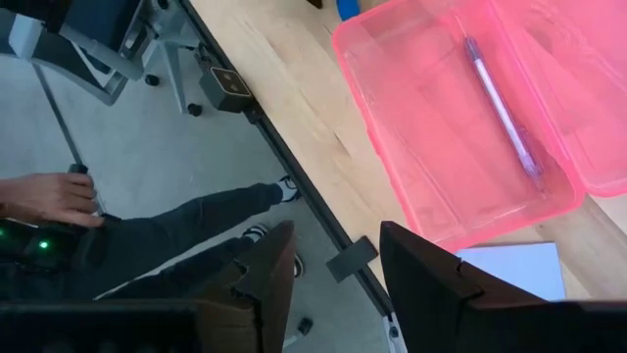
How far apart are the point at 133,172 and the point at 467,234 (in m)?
2.122

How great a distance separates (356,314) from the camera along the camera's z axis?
128.2 cm

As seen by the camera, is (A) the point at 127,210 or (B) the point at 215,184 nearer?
(B) the point at 215,184

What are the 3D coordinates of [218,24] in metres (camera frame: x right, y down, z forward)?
(-0.122, -0.207, 0.422)

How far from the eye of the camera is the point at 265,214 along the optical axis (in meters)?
1.477

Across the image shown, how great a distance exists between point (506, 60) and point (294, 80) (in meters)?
0.213

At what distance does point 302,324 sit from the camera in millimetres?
1375

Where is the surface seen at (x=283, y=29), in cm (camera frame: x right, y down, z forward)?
(-3.1, -17.5, 37.2)

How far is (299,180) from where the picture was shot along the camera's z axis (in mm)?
379

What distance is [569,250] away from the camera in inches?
10.09

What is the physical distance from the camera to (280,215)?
1.436 metres

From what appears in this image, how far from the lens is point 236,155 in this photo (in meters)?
1.560

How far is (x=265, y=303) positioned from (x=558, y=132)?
29.1 cm

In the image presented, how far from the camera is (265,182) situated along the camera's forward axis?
1.479m

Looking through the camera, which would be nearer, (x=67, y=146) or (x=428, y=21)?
(x=428, y=21)

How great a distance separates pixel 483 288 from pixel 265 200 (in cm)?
118.4

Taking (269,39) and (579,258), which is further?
(269,39)

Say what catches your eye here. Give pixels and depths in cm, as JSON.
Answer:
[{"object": "pale notepad", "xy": [509, 264], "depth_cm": 27.5}, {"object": "pinkish pen", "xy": [500, 103], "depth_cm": 26.7}]
